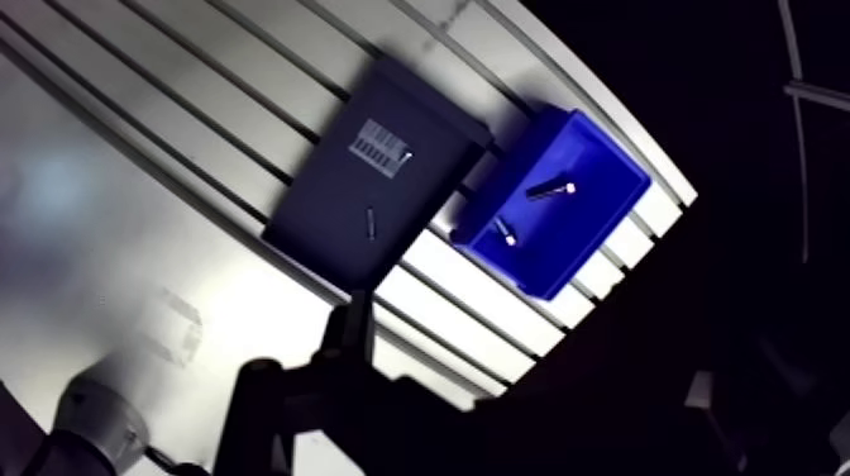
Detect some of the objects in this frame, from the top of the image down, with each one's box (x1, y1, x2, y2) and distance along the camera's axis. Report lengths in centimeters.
- dark gray plastic tray: [263, 57, 492, 292]; 45.1 cm
- blue plastic bin: [452, 106, 651, 300]; 49.1 cm
- small metal screw: [526, 178, 577, 200]; 46.1 cm

